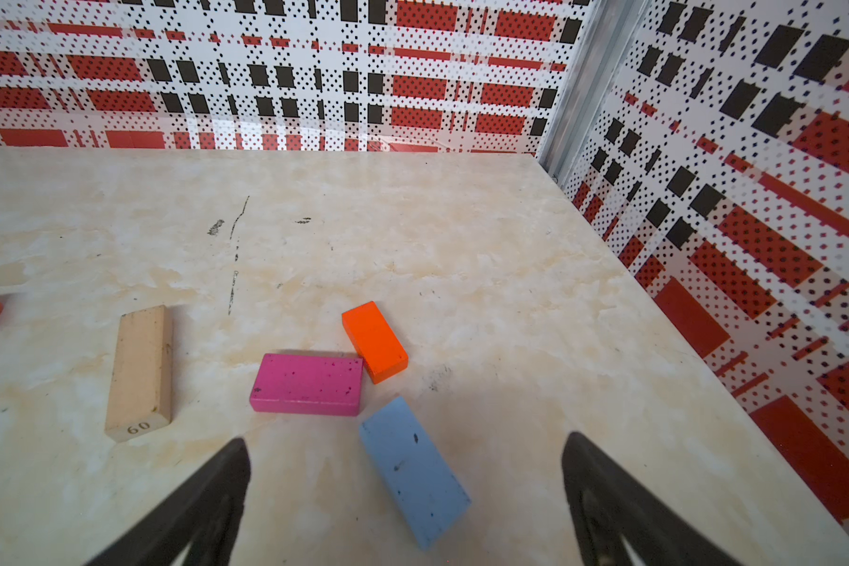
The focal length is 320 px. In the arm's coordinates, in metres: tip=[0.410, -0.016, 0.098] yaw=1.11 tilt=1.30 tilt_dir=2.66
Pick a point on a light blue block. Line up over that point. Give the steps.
Light blue block: at (414, 470)
Spot straight below the gripper: (384, 531)
Gap right in the picture ≈ 0.013 m
Gap up in the picture ≈ 0.021 m
Picture right, in the arm's axes = (cos(yaw), sin(yaw)) = (cos(1.11), sin(1.11)) = (0.445, 0.896)
Picture up, in the arm's axes = (-sin(yaw), cos(yaw)) = (-0.896, 0.445)
Move = gap right · picture right + gap up · picture up = 0.013 · (0.445, 0.896) + 0.021 · (-0.896, 0.445) = (-0.013, 0.021) m
Goal = tip + move = (0.410, -0.016) + (-0.013, 0.021) = (0.397, 0.005) m
Distance to move = √((-0.013)² + 0.021²) = 0.025 m
Lined up already (within 0.02 m)? 0.025 ≥ 0.02, so no
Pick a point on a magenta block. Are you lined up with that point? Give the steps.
Magenta block: at (307, 383)
Spot straight below the gripper: (384, 531)
Gap right in the picture ≈ -0.048 m
Gap up in the picture ≈ 0.061 m
Picture right, in the arm's axes = (cos(yaw), sin(yaw)) = (cos(1.11), sin(1.11)) = (0.445, 0.896)
Picture up, in the arm's axes = (-sin(yaw), cos(yaw)) = (-0.896, 0.445)
Move = gap right · picture right + gap up · picture up = -0.048 · (0.445, 0.896) + 0.061 · (-0.896, 0.445) = (-0.076, -0.016) m
Goal = tip + move = (0.410, -0.016) + (-0.076, -0.016) = (0.334, -0.032) m
Distance to move = √((-0.076)² + (-0.016)²) = 0.078 m
Lined up (within 0.02 m)? 0.078 ≥ 0.02, so no
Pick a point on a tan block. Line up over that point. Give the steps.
Tan block: at (140, 373)
Spot straight below the gripper: (384, 531)
Gap right in the picture ≈ -0.142 m
Gap up in the picture ≈ 0.061 m
Picture right, in the arm's axes = (cos(yaw), sin(yaw)) = (cos(1.11), sin(1.11)) = (0.445, 0.896)
Picture up, in the arm's axes = (-sin(yaw), cos(yaw)) = (-0.896, 0.445)
Move = gap right · picture right + gap up · picture up = -0.142 · (0.445, 0.896) + 0.061 · (-0.896, 0.445) = (-0.118, -0.100) m
Goal = tip + move = (0.410, -0.016) + (-0.118, -0.100) = (0.292, -0.116) m
Distance to move = √((-0.118)² + (-0.100)²) = 0.155 m
Lined up already (within 0.02 m)? 0.155 ≥ 0.02, so no
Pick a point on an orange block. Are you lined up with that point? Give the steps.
Orange block: at (374, 341)
Spot straight below the gripper: (384, 531)
Gap right in the picture ≈ -0.011 m
Gap up in the picture ≈ 0.093 m
Picture right, in the arm's axes = (cos(yaw), sin(yaw)) = (cos(1.11), sin(1.11)) = (0.445, 0.896)
Picture up, in the arm's axes = (-sin(yaw), cos(yaw)) = (-0.896, 0.445)
Move = gap right · picture right + gap up · picture up = -0.011 · (0.445, 0.896) + 0.093 · (-0.896, 0.445) = (-0.088, 0.032) m
Goal = tip + move = (0.410, -0.016) + (-0.088, 0.032) = (0.322, 0.016) m
Distance to move = √((-0.088)² + 0.032²) = 0.094 m
Lined up (within 0.02 m)? 0.094 ≥ 0.02, so no
